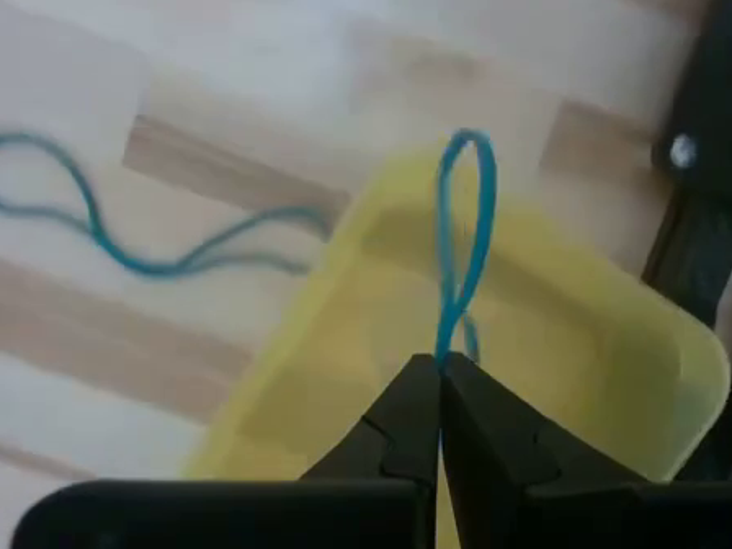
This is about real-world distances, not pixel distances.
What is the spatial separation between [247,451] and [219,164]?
121 millimetres

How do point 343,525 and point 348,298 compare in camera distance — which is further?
point 348,298

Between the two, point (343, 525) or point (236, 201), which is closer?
point (343, 525)

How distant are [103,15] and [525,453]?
0.743 ft

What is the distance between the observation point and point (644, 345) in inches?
8.29

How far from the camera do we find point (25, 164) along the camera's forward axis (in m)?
0.217

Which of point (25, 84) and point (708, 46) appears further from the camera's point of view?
point (25, 84)

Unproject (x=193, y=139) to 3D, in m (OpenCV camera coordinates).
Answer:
(-0.069, -0.054, 0.216)

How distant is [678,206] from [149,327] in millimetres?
224

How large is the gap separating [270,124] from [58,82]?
8.4 centimetres

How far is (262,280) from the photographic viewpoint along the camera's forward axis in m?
0.221

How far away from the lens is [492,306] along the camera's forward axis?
0.221m

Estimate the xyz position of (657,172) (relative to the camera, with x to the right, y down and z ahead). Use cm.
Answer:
(12.1, -4.2, 21.5)

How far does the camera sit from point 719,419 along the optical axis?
0.218m

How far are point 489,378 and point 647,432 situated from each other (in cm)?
15.8

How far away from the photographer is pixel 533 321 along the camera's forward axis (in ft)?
0.727

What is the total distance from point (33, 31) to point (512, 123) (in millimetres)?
191

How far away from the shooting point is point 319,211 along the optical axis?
0.218m

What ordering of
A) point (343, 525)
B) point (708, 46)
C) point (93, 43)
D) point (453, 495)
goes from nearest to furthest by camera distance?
point (343, 525), point (453, 495), point (708, 46), point (93, 43)

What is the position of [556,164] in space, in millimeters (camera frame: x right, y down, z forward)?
(78, -45, 216)

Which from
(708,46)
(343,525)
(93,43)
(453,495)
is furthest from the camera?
(93,43)

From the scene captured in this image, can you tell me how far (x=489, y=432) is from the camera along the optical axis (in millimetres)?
71

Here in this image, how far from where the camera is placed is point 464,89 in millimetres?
213
